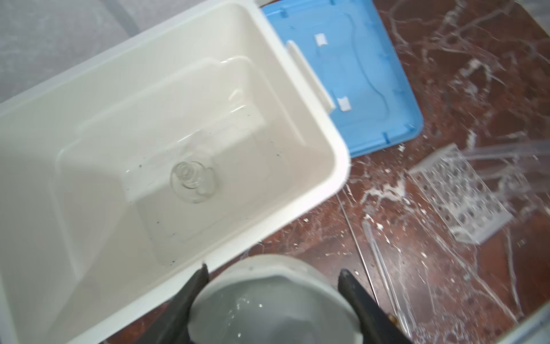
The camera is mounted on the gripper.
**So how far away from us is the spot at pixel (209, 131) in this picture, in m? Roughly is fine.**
0.36

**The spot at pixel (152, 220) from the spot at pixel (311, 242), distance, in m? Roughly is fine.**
0.28

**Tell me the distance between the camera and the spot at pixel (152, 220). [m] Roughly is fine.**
0.33

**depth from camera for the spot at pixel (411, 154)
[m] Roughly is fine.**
0.36

